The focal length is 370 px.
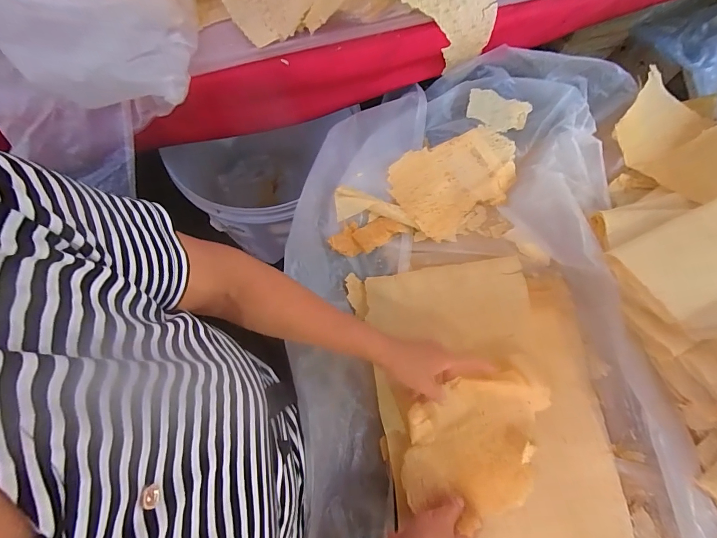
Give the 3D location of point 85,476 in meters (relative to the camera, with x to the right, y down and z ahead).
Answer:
(-0.133, 0.101, 0.181)

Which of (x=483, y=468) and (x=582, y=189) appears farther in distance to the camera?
(x=582, y=189)

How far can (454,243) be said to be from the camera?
0.62 metres

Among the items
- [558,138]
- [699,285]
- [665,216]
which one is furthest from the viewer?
[558,138]

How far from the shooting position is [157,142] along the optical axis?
0.69 meters

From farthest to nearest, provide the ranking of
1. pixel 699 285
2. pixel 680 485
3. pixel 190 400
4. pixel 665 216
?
pixel 665 216 > pixel 699 285 > pixel 680 485 > pixel 190 400

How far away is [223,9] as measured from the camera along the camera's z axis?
2.154ft

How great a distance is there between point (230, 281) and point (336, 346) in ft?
0.51

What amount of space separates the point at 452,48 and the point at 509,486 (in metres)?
0.71

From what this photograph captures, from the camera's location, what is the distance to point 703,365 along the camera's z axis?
47.2cm

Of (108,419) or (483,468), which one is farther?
(483,468)

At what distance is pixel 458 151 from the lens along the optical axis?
2.092ft

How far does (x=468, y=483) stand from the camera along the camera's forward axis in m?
0.50

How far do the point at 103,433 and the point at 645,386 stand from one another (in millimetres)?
636

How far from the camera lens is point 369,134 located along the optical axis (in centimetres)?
67.7

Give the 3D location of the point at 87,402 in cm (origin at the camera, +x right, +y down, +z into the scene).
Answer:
(-13.7, 6.8, 18.8)

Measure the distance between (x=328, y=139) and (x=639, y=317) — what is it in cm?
55.3

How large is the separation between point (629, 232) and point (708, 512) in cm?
37.0

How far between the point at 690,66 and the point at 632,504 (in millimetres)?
1147

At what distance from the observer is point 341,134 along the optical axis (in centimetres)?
67.0

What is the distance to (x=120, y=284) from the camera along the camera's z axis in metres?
0.23

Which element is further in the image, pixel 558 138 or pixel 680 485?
pixel 558 138

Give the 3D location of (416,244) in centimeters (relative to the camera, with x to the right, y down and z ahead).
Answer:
(9.8, -4.1, 62.2)
